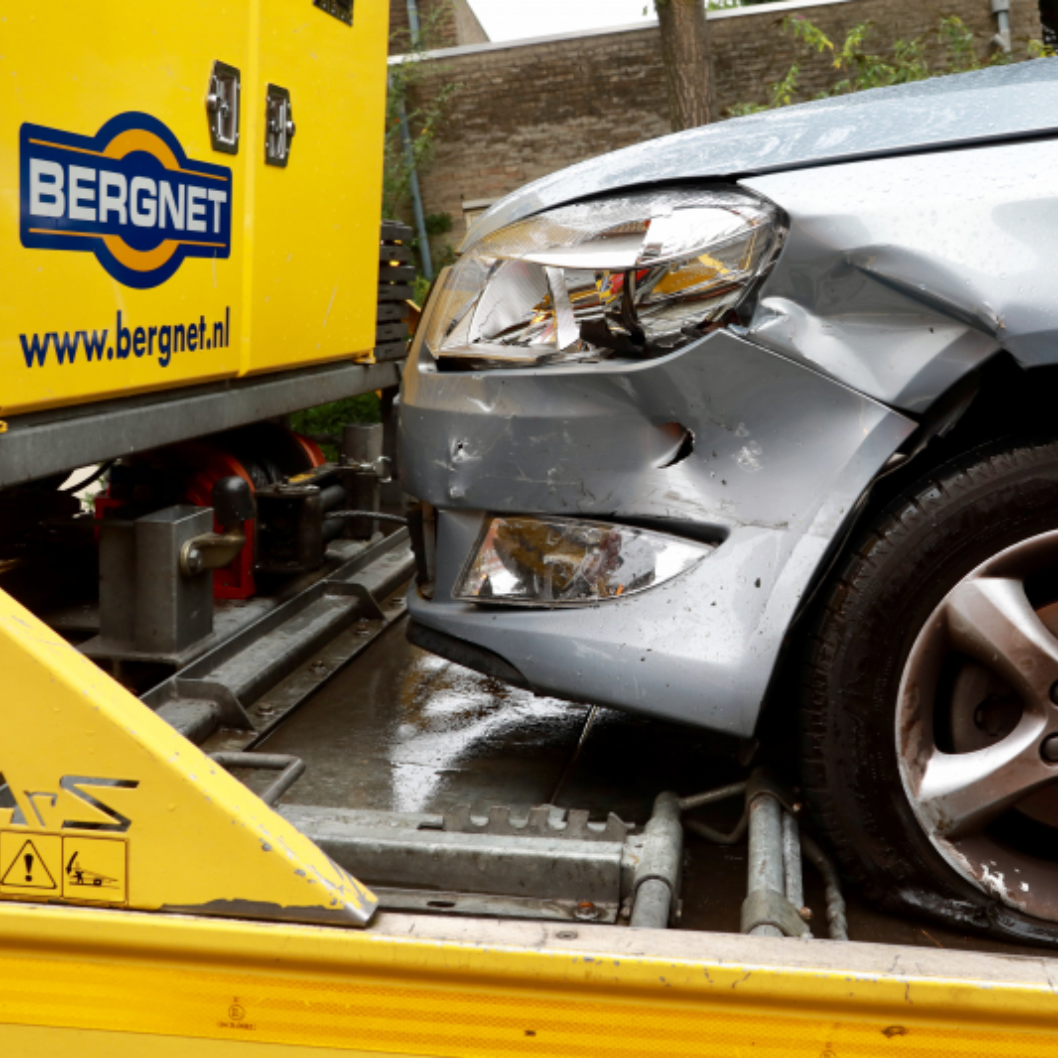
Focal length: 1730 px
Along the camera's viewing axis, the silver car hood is 1.8 m out.
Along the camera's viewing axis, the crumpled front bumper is 1.8 m out.
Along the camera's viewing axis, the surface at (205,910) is 1.4 m out.
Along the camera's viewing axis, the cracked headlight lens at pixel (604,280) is 1.8 m out.
